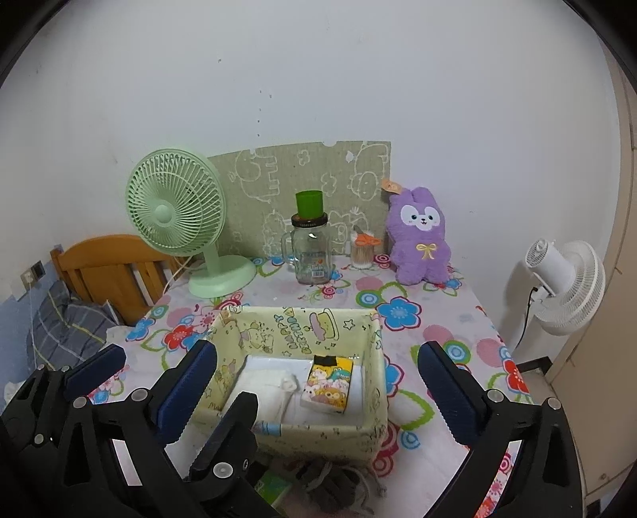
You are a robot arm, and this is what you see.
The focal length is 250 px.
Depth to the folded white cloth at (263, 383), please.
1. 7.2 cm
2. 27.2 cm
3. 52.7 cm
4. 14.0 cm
2

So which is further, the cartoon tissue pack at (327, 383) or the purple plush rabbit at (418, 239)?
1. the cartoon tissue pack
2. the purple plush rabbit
2

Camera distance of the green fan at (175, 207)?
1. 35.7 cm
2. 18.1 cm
1

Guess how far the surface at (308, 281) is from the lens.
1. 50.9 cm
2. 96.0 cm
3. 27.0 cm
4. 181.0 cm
1

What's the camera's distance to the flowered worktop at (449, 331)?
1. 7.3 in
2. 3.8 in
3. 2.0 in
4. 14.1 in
4

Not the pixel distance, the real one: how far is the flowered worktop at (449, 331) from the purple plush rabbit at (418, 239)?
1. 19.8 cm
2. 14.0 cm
1

